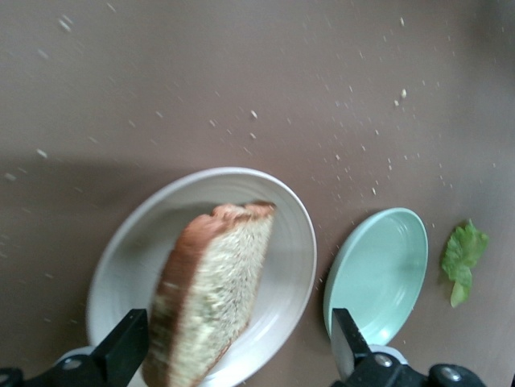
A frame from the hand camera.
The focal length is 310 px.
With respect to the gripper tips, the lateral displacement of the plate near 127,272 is 8.6cm left.
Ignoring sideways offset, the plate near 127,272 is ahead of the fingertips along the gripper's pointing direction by 6.2cm.
